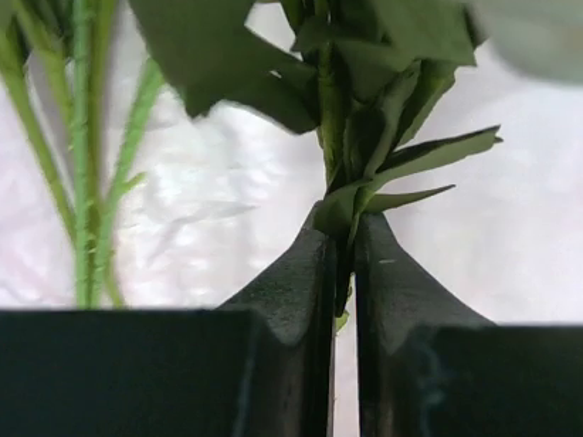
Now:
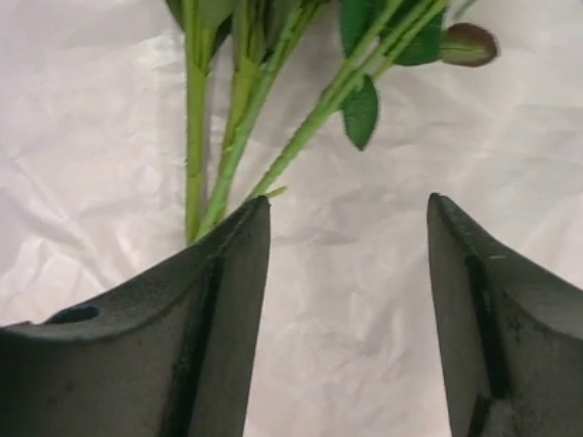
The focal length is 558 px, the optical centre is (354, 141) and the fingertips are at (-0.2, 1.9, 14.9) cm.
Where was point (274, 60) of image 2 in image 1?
[80, 45]
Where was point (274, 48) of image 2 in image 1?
[72, 34]
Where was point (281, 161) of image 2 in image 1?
[128, 145]
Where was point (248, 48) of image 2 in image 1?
[43, 40]
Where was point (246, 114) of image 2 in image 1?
[73, 108]
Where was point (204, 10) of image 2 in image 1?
out of view
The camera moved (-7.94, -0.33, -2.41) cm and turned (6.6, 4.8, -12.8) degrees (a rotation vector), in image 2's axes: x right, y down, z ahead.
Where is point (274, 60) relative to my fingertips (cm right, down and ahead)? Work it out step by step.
Match in image 1: (80, 45)
Lens distortion: small
Corrected for the turn = (80, 45) rotated by (-6.6, -4.8, 12.8) degrees = (48, 42)
Shift in x = 48 - 274 = -226 px
Pixels from centre = 48 - 354 = -306 px
Depth = (focal length * move right - pixels from centre * move ahead) / shift = (558 * (-7.94) - (-306) * (-2.41)) / (-226) = (-4430.52 - 737.46) / (-226) = -5167.98 / (-226) = 22.9 cm
Right of the camera = (x - centre x) * depth / focal length = (274 - 354) * 22.9 / 558 = -3.3 cm
Down from the camera = (y - centre y) * depth / focal length = (60 - 141) * 22.9 / 558 = -3.3 cm
Offset = (right, down, depth) - fingertips = (-3.3, -3.3, 22.9) - (-0.2, 1.9, 14.9) = (-3.1, -5.2, 8.0) cm
Between the fingers? no
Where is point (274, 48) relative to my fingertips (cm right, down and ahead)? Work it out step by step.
Match in image 1: (72, 34)
Lens distortion: small
Corrected for the turn = (72, 34) rotated by (-6.6, -4.8, 12.8) degrees = (43, 30)
Shift in x = 43 - 274 = -231 px
Pixels from centre = 43 - 354 = -311 px
Depth = (focal length * move right - pixels from centre * move ahead) / shift = (558 * (-7.94) - (-311) * (-2.41)) / (-231) = (-4430.52 - 749.51) / (-231) = -5180.03 / (-231) = 22.4 cm
Right of the camera = (x - centre x) * depth / focal length = (274 - 354) * 22.4 / 558 = -3.2 cm
Down from the camera = (y - centre y) * depth / focal length = (48 - 141) * 22.4 / 558 = -3.7 cm
Offset = (right, down, depth) - fingertips = (-3.2, -3.7, 22.4) - (-0.2, 1.9, 14.9) = (-3.0, -5.6, 7.5) cm
Between the fingers? no
